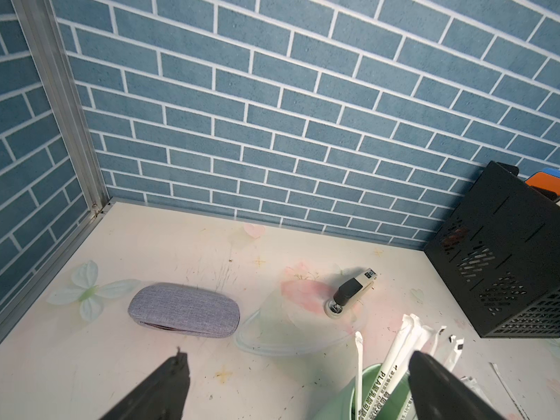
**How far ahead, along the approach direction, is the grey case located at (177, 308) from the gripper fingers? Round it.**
about 20 cm

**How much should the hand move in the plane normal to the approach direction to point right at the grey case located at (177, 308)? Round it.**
18 cm to the left and 18 cm down

